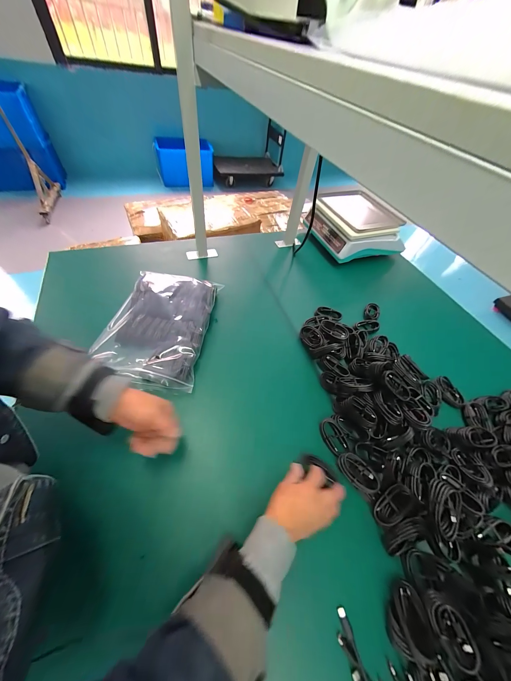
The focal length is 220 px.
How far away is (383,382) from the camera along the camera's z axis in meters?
0.471

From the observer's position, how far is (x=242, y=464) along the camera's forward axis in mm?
482

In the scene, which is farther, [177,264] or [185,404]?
[177,264]

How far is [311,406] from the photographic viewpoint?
1.713ft

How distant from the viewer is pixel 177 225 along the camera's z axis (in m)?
1.401

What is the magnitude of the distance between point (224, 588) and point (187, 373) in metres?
0.319

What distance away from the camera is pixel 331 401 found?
50.9 cm

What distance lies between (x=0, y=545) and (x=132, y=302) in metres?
0.486

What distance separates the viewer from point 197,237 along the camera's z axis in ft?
2.511

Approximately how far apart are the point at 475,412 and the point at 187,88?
0.984m

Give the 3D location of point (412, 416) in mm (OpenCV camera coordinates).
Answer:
(310, 151, 442)

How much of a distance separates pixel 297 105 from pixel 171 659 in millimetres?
489

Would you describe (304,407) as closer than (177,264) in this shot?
Yes

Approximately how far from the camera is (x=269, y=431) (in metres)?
0.523

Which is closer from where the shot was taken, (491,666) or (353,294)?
(491,666)

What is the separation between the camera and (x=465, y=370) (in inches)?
30.54

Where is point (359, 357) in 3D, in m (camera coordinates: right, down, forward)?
(0.255, 0.041, 0.548)

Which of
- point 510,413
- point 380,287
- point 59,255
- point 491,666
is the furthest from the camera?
point 380,287

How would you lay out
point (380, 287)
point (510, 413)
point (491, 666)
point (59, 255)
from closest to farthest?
point (491, 666), point (510, 413), point (59, 255), point (380, 287)

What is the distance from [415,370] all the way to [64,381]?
70.5cm

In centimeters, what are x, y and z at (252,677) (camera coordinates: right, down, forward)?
(-0.3, 30.4, 20.1)

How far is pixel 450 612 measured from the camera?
29.6cm

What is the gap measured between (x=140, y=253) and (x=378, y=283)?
855mm
